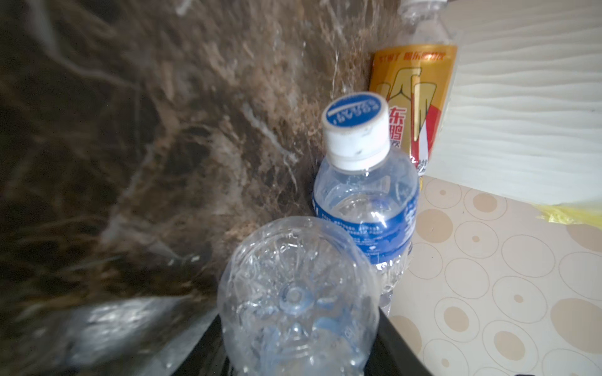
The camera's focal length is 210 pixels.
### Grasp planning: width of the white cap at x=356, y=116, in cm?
About 2.9cm.

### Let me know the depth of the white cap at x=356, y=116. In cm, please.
About 9.4cm.

